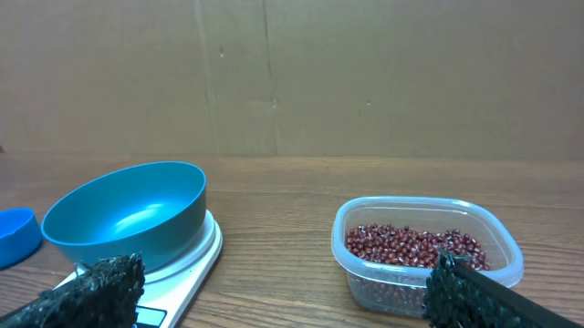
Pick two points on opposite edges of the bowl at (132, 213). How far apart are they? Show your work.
Actual span ≈ 15.9 cm
Edge pixels: (45, 216), (203, 216)
Apparent span = 203 - 45 = 158 px
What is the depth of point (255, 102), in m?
0.624
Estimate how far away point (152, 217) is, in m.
0.395
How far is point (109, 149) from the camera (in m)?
0.760
